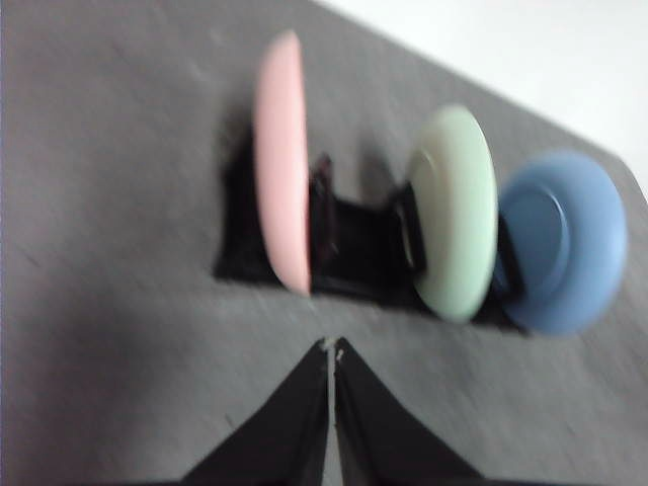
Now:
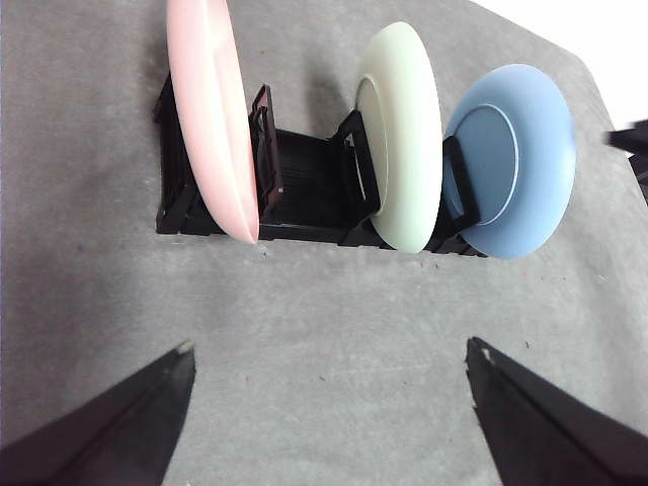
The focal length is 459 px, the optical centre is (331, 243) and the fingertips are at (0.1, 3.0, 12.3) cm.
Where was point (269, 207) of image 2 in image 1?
[321, 262]
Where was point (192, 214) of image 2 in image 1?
[249, 264]
